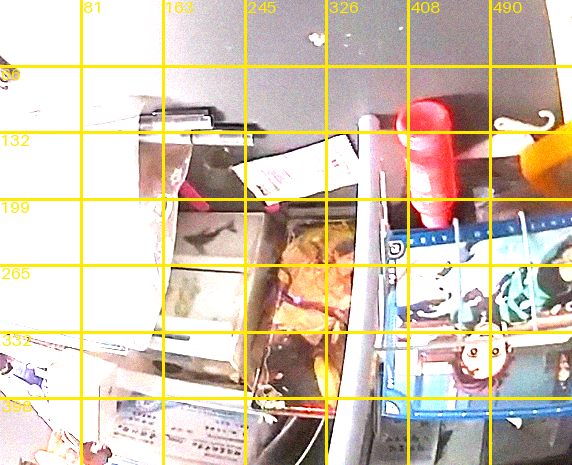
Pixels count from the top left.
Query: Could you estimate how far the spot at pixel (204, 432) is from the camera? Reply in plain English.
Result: The distance from the camera to the spot at pixel (204, 432) comes out to 29.6 centimetres.
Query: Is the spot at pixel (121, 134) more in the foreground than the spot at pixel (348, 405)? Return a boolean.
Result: False
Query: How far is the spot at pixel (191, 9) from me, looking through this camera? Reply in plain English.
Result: The spot at pixel (191, 9) appears at a camera distance of 23.6 centimetres.
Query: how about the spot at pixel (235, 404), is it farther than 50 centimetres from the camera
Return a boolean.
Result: False
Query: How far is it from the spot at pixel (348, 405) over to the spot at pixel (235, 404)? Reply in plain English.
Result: The Euclidean distance from the spot at pixel (348, 405) to the spot at pixel (235, 404) measures 13.4 centimetres.
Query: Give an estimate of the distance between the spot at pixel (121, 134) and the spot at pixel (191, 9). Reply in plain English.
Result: Between the spot at pixel (121, 134) and the spot at pixel (191, 9), the distance is 9.9 centimetres.
